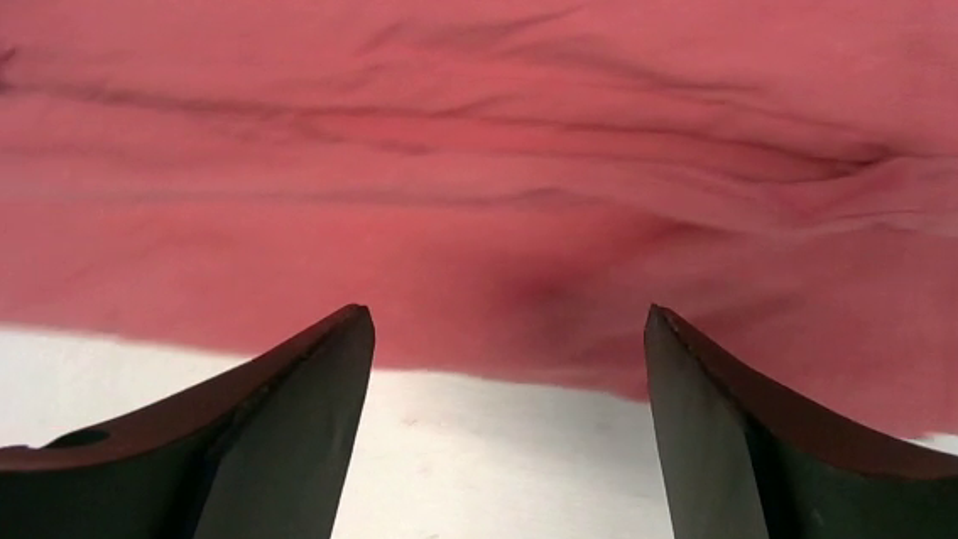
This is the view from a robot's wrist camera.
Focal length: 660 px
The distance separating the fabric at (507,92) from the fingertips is 11 cm.
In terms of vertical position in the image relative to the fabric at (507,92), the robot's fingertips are further down.
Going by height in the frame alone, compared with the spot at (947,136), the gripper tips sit lower.
